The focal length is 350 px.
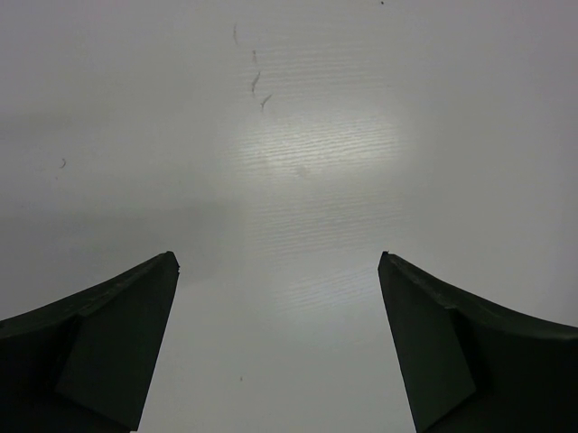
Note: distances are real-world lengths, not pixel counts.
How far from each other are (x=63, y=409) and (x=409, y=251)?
1.114ft

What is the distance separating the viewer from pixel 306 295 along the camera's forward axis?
34.4 cm

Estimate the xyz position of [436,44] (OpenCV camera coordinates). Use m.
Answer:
(0.139, -0.166, 0.338)

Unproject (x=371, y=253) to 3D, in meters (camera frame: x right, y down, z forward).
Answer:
(0.080, 0.036, 0.357)

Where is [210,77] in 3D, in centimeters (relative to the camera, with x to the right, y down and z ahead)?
(-6.6, -11.4, 28.6)

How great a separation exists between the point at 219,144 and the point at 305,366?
23.3 cm

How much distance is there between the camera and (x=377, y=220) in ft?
1.16

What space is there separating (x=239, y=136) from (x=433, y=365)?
0.25 meters

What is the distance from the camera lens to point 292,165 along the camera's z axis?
317 mm

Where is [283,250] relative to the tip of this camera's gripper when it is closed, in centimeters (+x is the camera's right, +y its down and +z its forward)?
(-0.2, 1.2, 18.0)

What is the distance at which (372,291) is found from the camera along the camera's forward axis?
1.198 ft

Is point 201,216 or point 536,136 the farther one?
point 536,136

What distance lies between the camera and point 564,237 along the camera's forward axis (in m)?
0.43

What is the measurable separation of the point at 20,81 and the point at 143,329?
238mm

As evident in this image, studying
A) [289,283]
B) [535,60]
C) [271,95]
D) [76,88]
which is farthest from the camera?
[535,60]

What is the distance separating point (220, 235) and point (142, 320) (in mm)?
195

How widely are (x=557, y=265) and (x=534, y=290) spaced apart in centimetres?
4.4

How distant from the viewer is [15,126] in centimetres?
25.3

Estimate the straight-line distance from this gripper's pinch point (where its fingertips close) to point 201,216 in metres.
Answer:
0.17

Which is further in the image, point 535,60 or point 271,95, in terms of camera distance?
point 535,60

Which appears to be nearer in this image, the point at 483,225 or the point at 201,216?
the point at 201,216

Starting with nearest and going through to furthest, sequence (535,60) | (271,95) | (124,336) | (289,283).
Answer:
1. (124,336)
2. (271,95)
3. (289,283)
4. (535,60)

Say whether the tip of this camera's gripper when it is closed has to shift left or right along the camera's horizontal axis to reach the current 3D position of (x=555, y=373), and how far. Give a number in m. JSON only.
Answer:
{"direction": "right", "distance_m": 0.046}

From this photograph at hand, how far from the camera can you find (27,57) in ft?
0.81

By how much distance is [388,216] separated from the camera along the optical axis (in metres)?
0.35

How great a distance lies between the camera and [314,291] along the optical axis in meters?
0.35

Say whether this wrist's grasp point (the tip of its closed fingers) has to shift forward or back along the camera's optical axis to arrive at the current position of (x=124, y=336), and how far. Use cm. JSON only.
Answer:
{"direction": "back", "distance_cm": 4.5}
